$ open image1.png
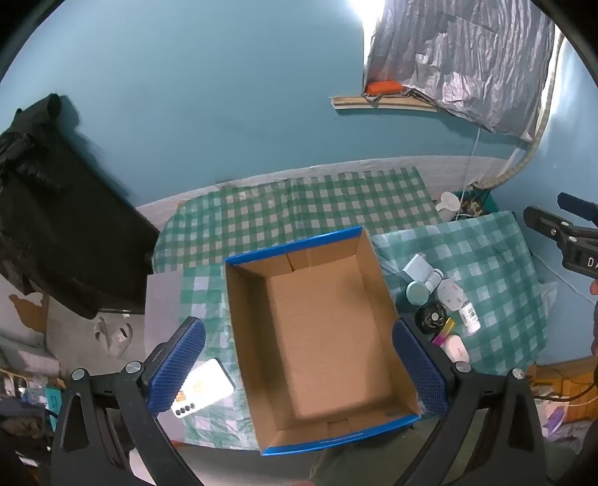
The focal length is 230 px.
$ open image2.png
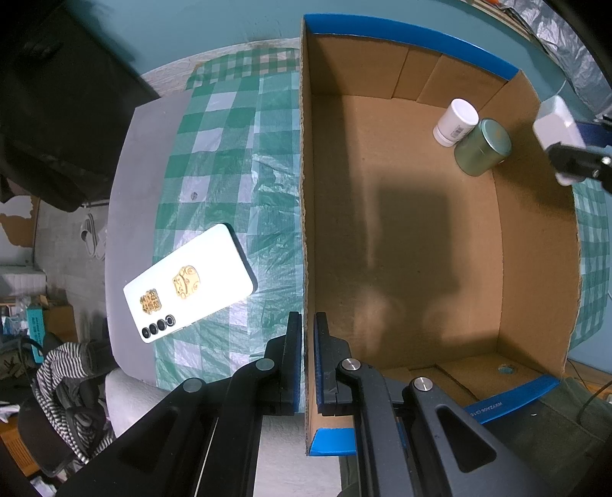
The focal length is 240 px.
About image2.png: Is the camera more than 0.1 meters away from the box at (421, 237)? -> yes
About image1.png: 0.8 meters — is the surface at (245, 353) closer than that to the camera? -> yes
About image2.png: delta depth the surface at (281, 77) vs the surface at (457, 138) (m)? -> Something like 0.039 meters.
